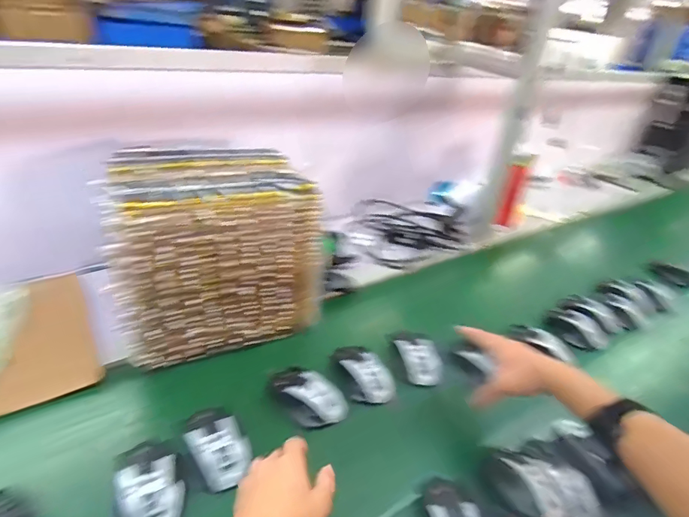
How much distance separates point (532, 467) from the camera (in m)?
0.534

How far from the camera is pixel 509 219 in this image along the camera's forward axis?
4.530ft

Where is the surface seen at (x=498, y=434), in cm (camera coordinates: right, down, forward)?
(23.6, 26.9, 66.6)

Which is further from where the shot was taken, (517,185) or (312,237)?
(517,185)

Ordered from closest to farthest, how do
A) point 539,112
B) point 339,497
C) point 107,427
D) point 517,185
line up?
point 107,427, point 339,497, point 539,112, point 517,185

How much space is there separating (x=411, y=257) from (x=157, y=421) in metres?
0.660

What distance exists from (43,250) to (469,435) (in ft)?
3.341

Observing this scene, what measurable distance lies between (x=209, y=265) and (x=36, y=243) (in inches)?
25.80

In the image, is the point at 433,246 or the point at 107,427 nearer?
the point at 107,427

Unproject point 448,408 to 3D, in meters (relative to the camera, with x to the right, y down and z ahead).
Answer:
(0.166, 0.238, 0.694)

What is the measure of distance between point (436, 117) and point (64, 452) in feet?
3.946

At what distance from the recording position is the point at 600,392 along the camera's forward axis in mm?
478

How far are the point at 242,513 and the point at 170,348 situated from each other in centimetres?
32.2

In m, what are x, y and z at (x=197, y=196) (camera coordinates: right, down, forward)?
(-0.201, -0.085, 0.601)

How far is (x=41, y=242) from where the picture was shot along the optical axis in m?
1.034

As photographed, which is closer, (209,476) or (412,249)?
(209,476)

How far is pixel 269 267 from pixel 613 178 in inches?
71.57

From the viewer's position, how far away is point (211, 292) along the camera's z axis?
65.4cm

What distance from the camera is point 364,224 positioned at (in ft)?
3.868

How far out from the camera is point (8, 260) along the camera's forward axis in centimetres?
100.2

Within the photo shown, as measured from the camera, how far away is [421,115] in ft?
4.460

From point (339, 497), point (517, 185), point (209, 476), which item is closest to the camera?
point (209, 476)

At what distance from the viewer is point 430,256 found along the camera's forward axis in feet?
3.580
